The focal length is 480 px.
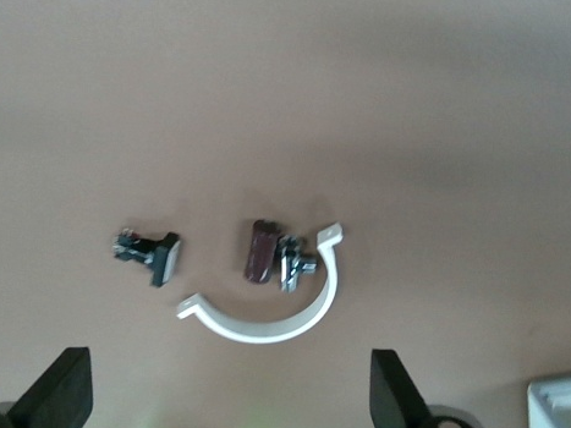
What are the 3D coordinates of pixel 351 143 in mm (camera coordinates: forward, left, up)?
(450, -62, 67)

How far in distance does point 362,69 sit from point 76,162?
285 millimetres

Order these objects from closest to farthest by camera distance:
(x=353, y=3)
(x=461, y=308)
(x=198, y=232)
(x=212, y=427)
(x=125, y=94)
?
(x=353, y=3) → (x=125, y=94) → (x=198, y=232) → (x=461, y=308) → (x=212, y=427)

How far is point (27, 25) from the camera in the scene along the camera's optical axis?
39.2 centimetres

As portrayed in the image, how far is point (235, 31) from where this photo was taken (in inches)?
15.76

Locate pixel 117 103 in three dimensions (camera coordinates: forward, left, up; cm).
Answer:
(42.6, 15.5, 10.2)

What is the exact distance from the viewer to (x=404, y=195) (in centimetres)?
47.6

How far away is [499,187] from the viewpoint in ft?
1.559

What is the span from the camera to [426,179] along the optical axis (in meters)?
0.469

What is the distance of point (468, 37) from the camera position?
409 millimetres

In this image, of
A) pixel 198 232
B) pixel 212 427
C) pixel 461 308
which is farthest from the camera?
pixel 212 427

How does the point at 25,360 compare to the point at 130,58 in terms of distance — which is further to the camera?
the point at 25,360

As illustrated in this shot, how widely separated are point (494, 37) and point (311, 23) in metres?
0.158

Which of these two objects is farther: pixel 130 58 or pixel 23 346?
pixel 23 346

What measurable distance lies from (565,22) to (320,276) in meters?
0.324

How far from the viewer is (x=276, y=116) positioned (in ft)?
1.432

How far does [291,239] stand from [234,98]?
0.154 metres

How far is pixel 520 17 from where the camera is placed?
40.2 centimetres

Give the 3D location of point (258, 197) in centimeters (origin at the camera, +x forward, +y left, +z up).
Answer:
(47.4, 2.7, 1.7)

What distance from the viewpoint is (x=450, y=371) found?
58.4cm

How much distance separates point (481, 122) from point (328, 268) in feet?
0.658

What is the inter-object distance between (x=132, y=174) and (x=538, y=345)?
49.7cm

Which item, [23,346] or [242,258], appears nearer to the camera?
[242,258]
